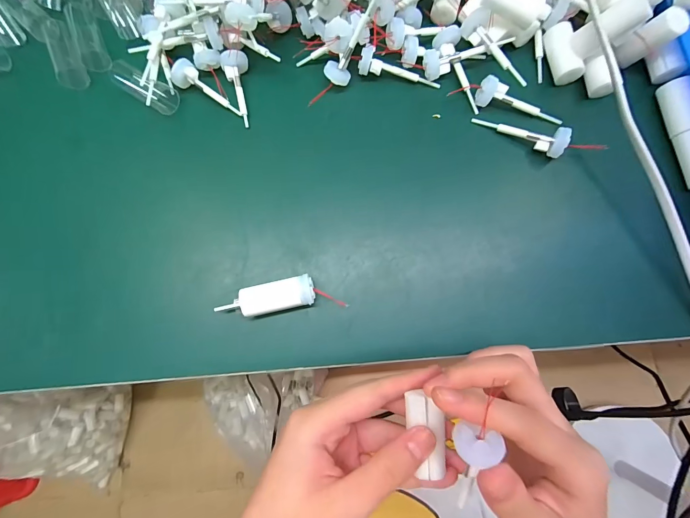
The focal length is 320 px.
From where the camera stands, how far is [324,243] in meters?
0.24

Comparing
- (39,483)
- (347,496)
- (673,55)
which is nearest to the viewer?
(347,496)

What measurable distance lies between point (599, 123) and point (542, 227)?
90 millimetres

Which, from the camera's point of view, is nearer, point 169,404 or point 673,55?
point 673,55

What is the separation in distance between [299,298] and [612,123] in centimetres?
26.2

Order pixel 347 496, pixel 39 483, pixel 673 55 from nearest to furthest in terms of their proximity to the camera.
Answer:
pixel 347 496 → pixel 673 55 → pixel 39 483

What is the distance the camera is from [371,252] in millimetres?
236

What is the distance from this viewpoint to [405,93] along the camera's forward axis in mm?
258

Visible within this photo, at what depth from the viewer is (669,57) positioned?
23.6cm

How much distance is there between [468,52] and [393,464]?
28.0 centimetres

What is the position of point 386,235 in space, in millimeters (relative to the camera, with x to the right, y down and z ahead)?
(31, -17, 239)

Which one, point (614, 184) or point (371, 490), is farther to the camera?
point (614, 184)

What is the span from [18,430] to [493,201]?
1.02 meters

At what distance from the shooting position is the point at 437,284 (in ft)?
0.77

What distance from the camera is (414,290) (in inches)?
9.20

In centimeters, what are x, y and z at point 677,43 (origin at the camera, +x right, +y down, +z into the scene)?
(23.8, -15.4, 23.1)

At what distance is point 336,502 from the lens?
14.5 centimetres

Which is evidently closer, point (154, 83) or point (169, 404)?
point (154, 83)

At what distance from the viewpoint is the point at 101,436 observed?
0.82 m

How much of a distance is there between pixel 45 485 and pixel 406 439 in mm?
1297

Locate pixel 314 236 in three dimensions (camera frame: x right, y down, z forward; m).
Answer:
(-0.023, -0.017, 0.241)

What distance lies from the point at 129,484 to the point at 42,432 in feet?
1.09

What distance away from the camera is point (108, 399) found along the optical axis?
0.82m
